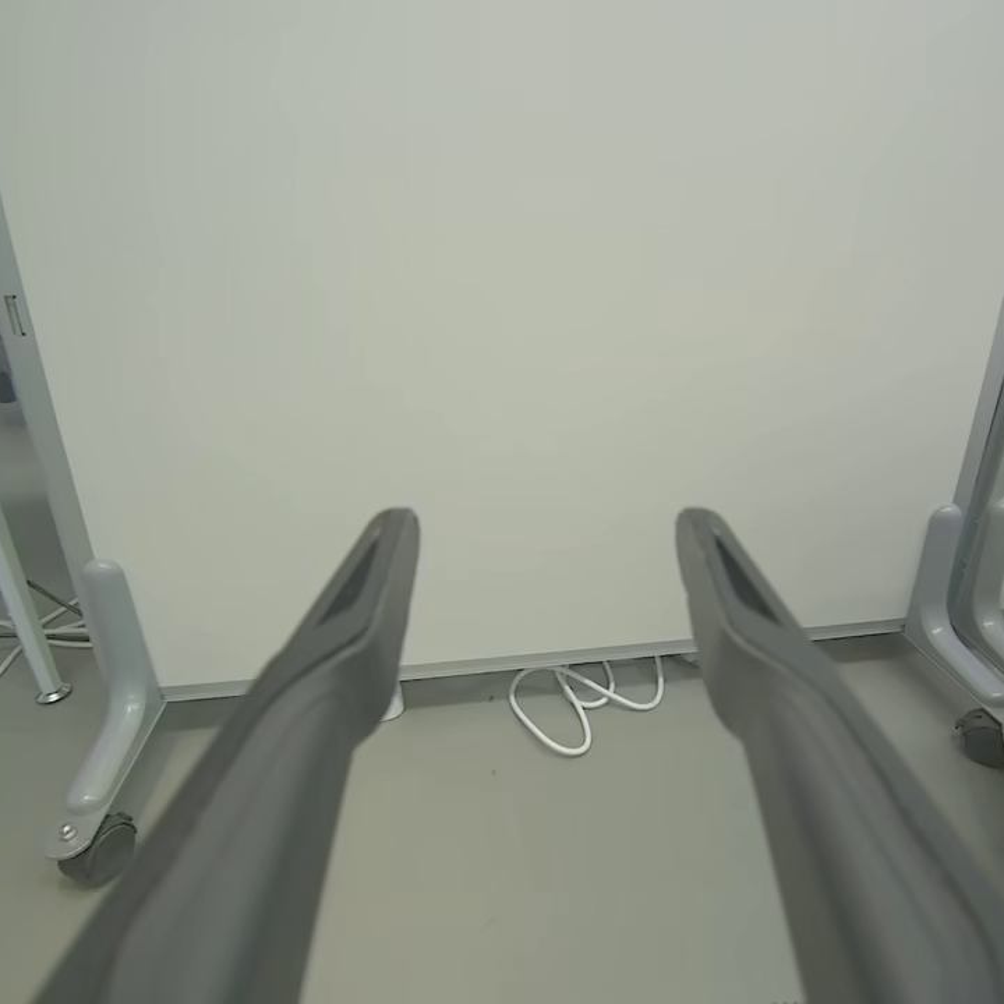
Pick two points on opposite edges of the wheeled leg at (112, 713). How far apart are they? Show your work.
Real size ≈ 28.4 cm
Opposite edges: (90, 886), (129, 587)
Size in the image = √((129 - 90)² + (886 - 587)²) = 302 px
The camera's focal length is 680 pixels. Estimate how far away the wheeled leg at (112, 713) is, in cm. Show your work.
Distance = focal length · real size / size in the image = 680 · 28.4 / 302 = 63.9 cm
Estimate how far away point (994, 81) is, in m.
0.636
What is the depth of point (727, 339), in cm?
69.9
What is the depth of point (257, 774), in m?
0.063
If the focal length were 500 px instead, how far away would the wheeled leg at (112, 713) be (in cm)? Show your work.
Distance = focal length · real size / size in the image = 500 · 28.4 / 302 = 47.0 cm
